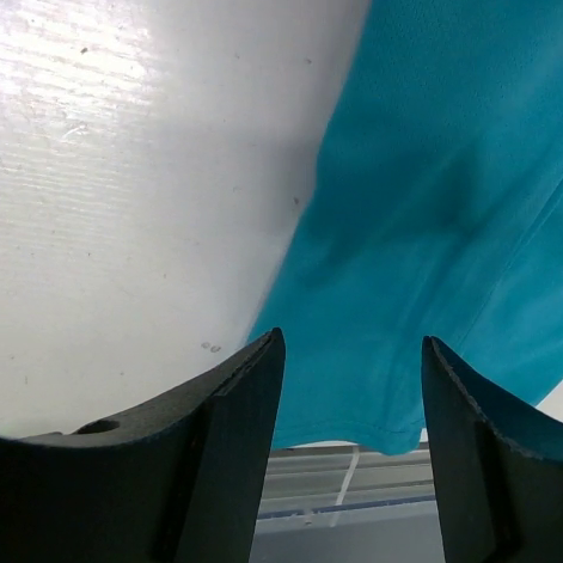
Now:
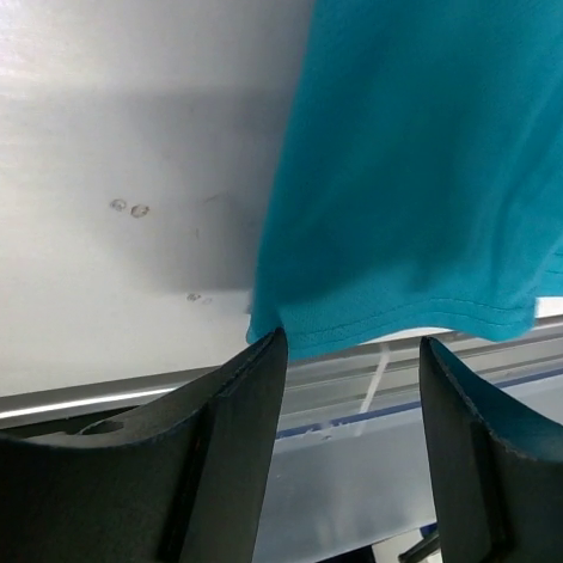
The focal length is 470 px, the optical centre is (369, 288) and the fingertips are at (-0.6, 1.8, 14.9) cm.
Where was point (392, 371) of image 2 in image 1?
[361, 469]
